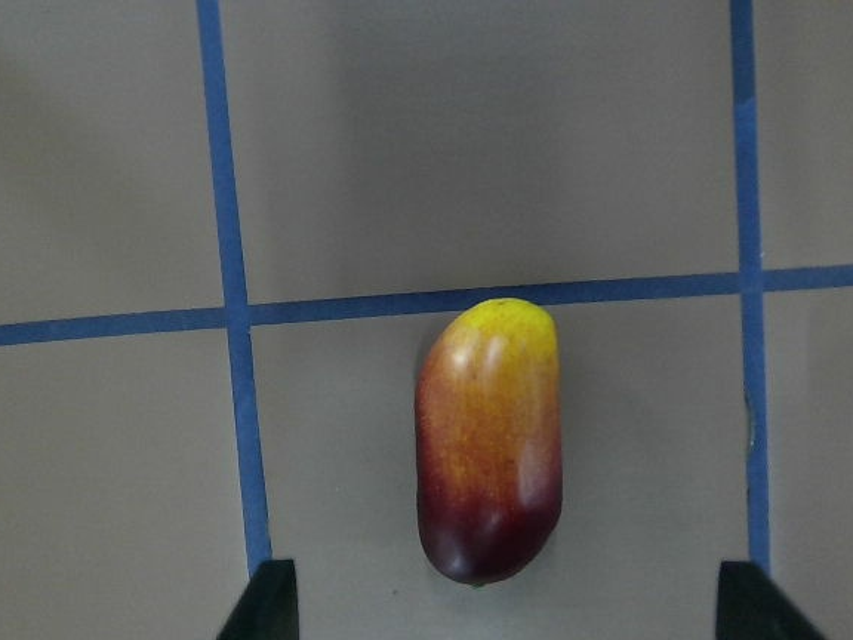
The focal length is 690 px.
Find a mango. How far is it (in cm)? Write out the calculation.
Location: (487, 440)
Edge pixels: (485, 301), (491, 581)
Span in the image = sqrt((491 - 485)^2 + (581 - 301)^2) = 280 px
Real span: about 11.2 cm
Distance from the camera = focal length * real span / span in the image = 690 * 11.2 / 280 = 27.6 cm
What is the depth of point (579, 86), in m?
0.305
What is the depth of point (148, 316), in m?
0.313
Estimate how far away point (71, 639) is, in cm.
32.5
